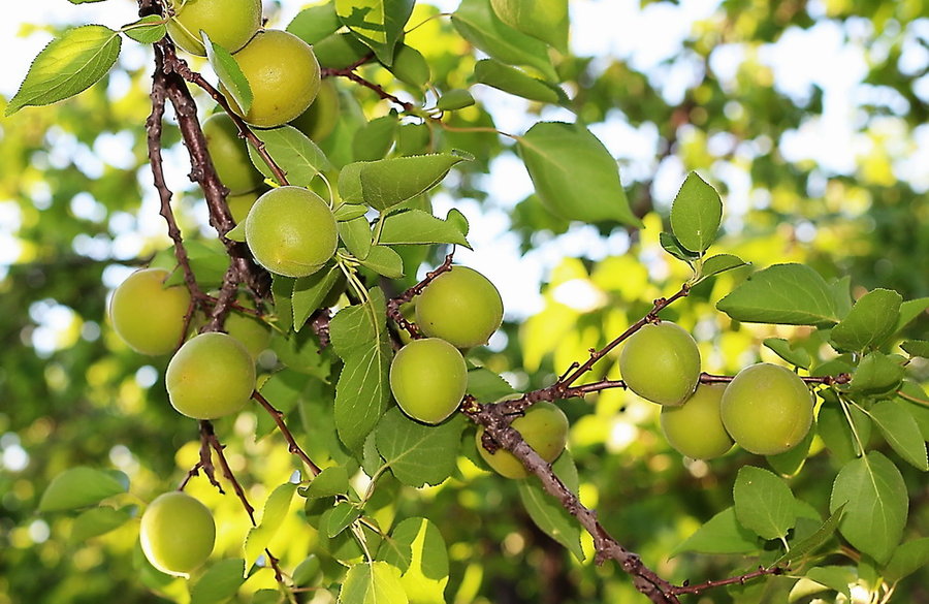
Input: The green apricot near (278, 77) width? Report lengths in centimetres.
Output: Approx. 4.0 centimeters
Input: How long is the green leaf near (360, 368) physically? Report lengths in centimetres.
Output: Approx. 6.6 centimeters
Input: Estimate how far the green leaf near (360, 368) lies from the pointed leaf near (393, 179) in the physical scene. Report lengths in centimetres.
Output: Approx. 8.5 centimeters
